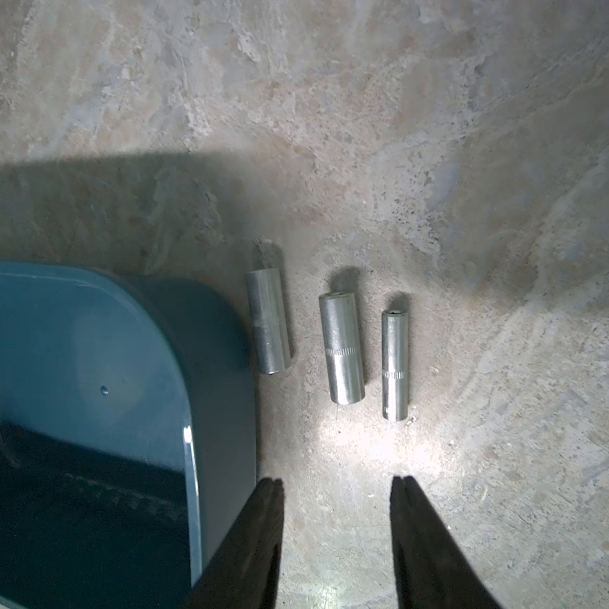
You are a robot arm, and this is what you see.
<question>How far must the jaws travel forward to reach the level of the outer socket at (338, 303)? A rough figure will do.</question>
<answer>7 centimetres</answer>
